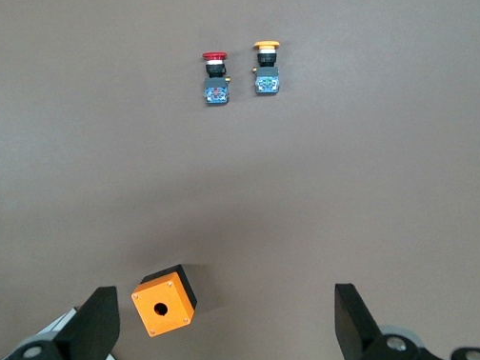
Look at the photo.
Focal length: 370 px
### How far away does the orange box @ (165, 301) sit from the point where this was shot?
22.5 in

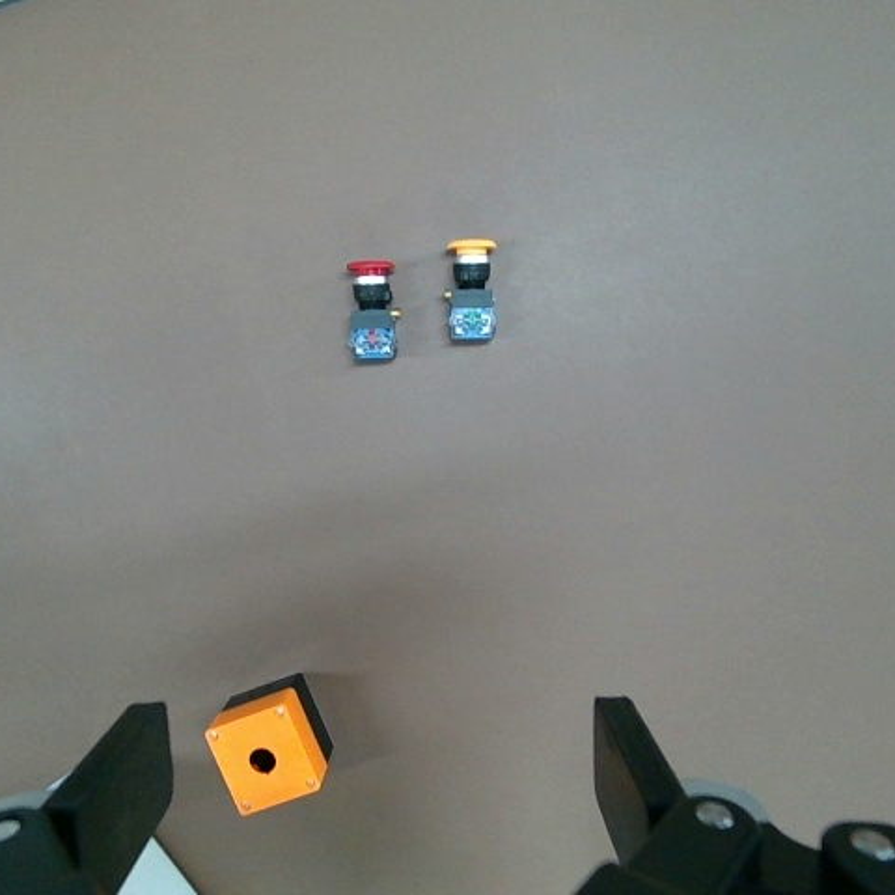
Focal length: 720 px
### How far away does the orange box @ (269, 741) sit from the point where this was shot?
22.5 in

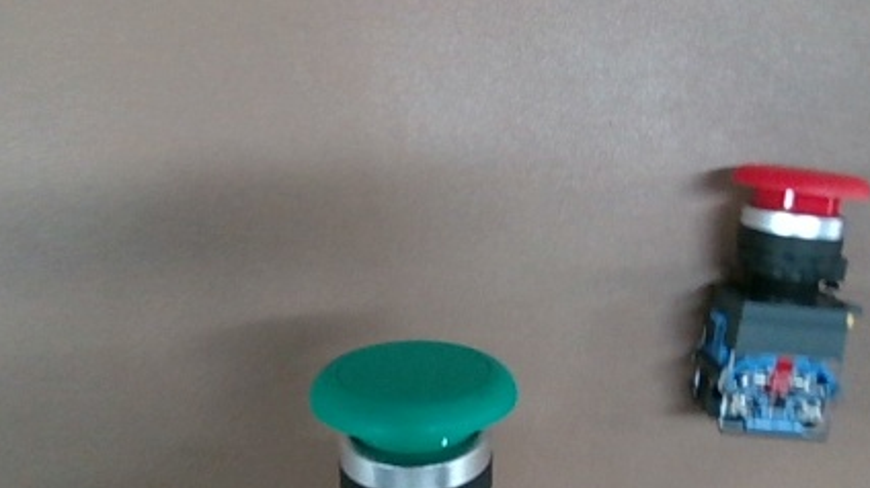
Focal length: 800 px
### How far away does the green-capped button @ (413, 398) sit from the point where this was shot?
5.5 in

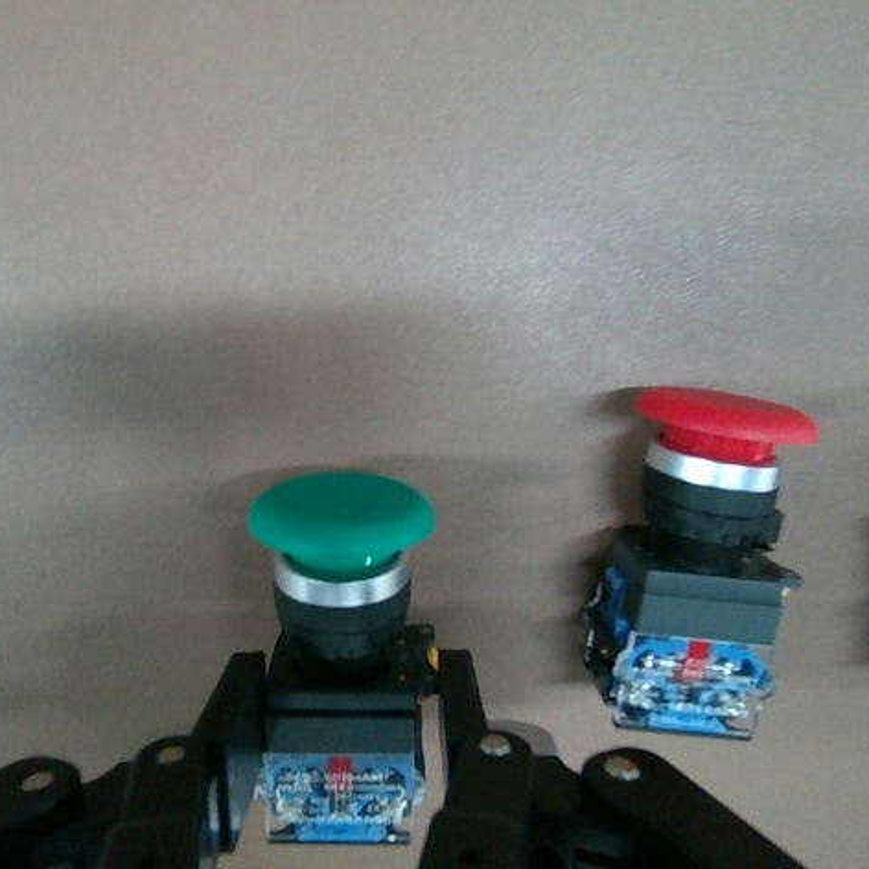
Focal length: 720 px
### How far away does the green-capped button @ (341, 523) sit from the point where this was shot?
5.4 in

